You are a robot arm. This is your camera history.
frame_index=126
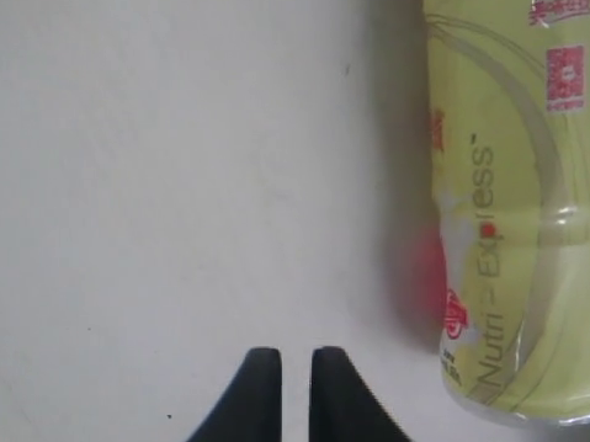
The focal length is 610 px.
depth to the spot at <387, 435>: 8.4 centimetres
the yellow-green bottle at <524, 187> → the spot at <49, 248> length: 15.8 centimetres
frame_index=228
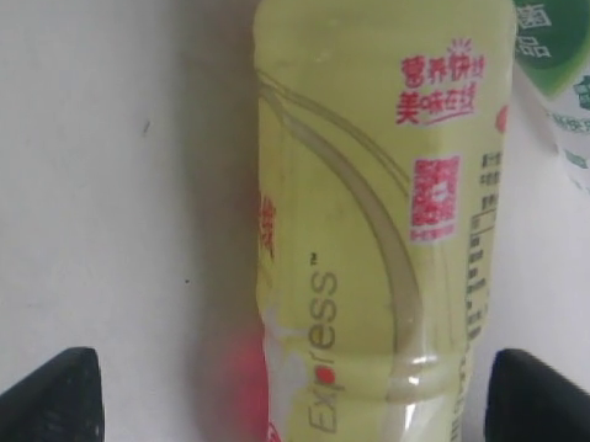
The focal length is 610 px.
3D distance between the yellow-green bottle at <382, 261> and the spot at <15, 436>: 8.5 centimetres
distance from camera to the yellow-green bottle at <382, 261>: 14.1 centimetres
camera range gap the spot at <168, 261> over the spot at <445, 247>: 3.5 centimetres
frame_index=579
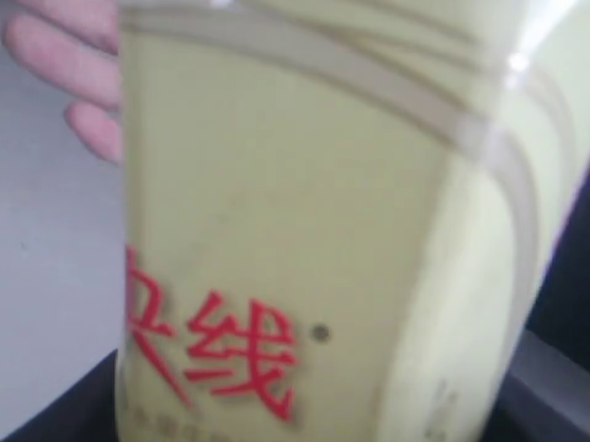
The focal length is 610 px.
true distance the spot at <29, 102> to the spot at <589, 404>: 37.6 centimetres
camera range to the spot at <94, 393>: 9.6 centimetres
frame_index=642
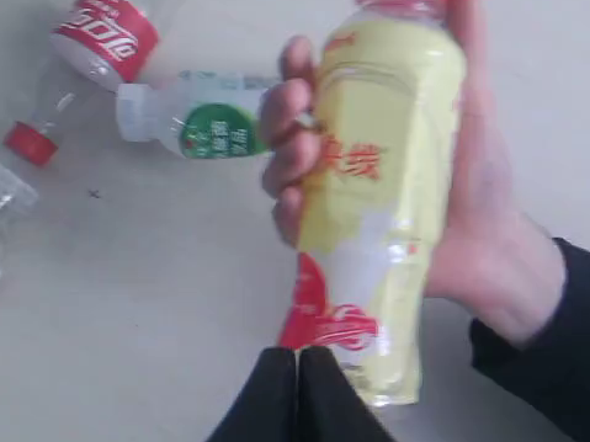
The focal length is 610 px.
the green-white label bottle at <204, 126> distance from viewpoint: 40.1 centimetres
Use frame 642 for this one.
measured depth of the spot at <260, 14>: 49.6 centimetres
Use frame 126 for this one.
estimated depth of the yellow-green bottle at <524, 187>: 19.4 centimetres
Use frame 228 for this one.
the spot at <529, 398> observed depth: 10.1 centimetres
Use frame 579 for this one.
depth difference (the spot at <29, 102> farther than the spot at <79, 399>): 24.4 centimetres
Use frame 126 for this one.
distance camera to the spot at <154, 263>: 21.9 centimetres
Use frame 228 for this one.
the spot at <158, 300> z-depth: 17.6 centimetres
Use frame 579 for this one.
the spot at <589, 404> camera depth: 37.8 centimetres
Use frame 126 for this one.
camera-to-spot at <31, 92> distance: 19.7 centimetres
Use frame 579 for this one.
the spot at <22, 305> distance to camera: 33.7 centimetres
